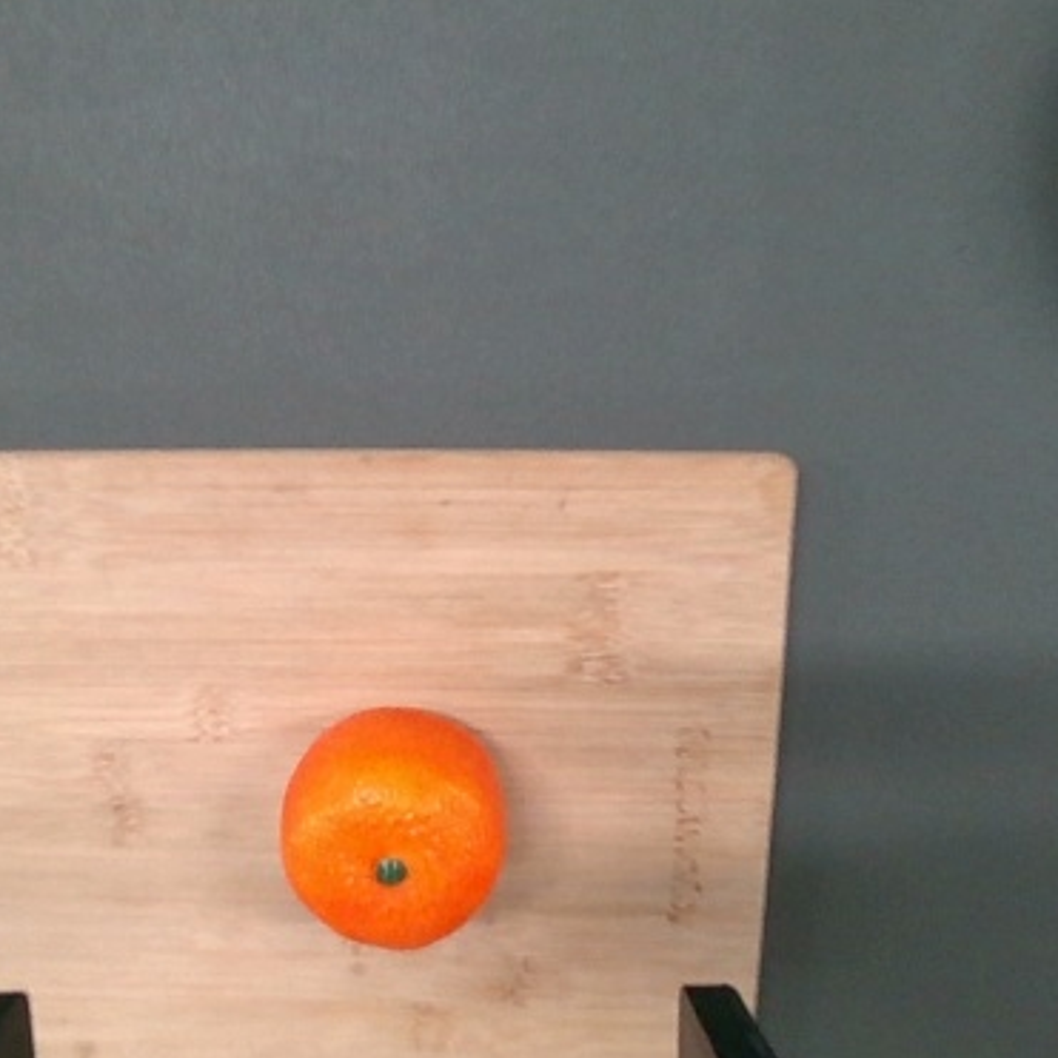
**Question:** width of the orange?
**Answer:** 64 millimeters.

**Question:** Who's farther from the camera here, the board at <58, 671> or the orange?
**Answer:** The board.

